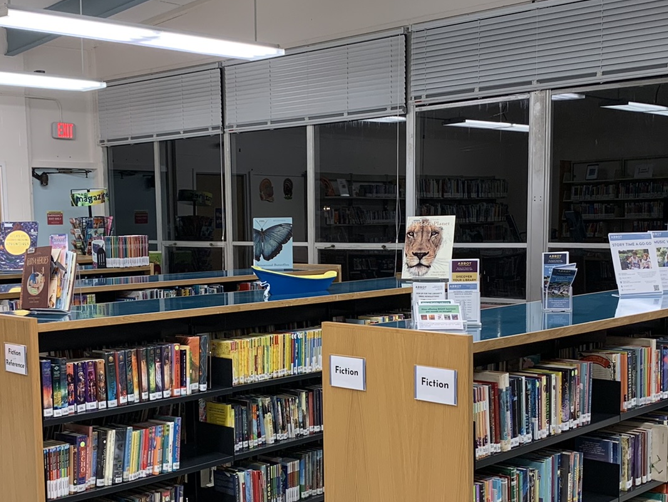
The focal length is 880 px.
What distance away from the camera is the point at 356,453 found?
3.12 metres

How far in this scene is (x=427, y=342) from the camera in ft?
9.50

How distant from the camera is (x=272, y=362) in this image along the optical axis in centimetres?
441

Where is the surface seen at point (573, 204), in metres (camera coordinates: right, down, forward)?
(1.91, -0.36, 7.17)

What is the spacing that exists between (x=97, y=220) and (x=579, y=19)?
207 inches

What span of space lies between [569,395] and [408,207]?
16.4ft

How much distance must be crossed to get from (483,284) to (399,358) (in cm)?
484

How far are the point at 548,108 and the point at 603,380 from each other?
13.4 feet

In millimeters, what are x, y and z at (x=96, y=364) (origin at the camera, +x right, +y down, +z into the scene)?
(-1022, 489, 3706)

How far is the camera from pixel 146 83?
10829mm

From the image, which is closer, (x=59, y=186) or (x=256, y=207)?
(x=256, y=207)

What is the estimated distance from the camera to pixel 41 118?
1130cm

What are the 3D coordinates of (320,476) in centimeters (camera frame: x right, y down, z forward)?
(-7, 125, 479)

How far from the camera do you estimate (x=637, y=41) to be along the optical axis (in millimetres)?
6738

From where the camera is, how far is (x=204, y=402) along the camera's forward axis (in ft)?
14.1

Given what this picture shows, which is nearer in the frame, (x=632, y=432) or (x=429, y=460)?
(x=429, y=460)

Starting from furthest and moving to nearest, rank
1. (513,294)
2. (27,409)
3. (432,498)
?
(513,294) → (27,409) → (432,498)

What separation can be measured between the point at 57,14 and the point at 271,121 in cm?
389

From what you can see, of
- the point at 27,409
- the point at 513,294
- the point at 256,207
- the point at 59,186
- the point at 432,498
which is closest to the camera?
the point at 432,498

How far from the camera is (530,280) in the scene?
7401 millimetres

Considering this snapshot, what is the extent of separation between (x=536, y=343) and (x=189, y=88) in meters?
7.40

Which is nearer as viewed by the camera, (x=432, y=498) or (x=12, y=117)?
(x=432, y=498)

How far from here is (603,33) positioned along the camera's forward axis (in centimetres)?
690
